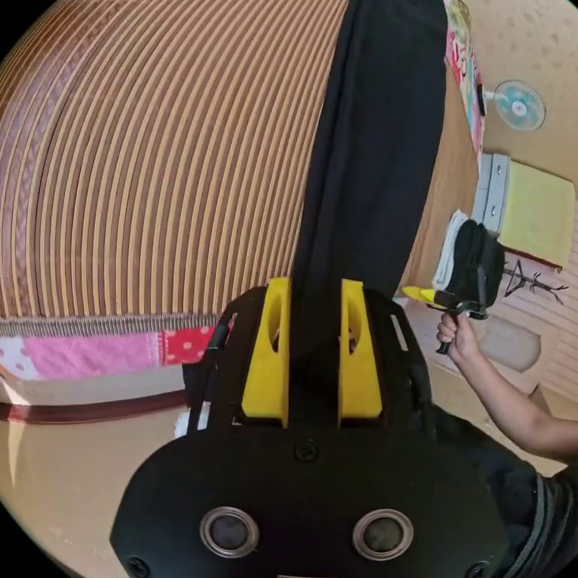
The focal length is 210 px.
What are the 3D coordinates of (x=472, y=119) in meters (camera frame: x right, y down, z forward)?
(0.881, -0.860, 0.587)

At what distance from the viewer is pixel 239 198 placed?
203mm

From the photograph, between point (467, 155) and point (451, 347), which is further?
point (467, 155)

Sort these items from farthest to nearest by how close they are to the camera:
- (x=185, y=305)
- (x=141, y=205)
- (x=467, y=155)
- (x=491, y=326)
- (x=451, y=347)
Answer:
(x=491, y=326)
(x=467, y=155)
(x=451, y=347)
(x=185, y=305)
(x=141, y=205)

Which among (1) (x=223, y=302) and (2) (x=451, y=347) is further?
(2) (x=451, y=347)

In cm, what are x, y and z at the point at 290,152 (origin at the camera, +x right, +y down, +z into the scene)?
(-0.2, -15.1, 21.1)

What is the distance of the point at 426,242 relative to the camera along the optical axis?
541 mm

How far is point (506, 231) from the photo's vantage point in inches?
58.51

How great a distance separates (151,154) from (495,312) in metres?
3.482

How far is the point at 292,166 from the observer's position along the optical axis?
0.717ft

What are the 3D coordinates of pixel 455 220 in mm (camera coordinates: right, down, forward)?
(700, -292, 702)

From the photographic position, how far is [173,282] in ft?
0.635

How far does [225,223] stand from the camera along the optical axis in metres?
0.205

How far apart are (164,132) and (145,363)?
0.230m

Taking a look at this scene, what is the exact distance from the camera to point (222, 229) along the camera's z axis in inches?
8.10

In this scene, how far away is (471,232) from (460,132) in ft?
1.375

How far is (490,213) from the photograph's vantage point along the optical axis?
1.528m

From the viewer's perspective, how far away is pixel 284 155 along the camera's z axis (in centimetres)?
21.0

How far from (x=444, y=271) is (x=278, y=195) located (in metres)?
0.900

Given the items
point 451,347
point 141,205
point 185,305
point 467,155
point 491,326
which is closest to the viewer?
point 141,205

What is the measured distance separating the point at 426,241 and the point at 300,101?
0.535 metres

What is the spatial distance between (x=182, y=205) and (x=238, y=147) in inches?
3.01

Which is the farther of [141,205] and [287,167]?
[287,167]
